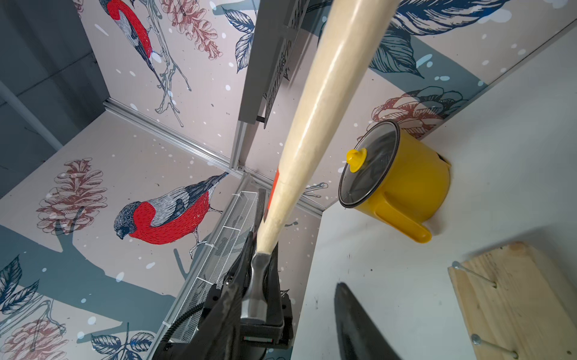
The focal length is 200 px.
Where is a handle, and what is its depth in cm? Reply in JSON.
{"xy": [389, 213], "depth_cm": 30.5}
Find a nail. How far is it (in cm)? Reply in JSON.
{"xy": [455, 264], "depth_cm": 22.9}
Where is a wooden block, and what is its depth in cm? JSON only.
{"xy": [517, 315], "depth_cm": 17.9}
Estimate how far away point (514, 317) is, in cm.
18.1
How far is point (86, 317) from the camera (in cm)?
54.3
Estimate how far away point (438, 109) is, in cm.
44.4
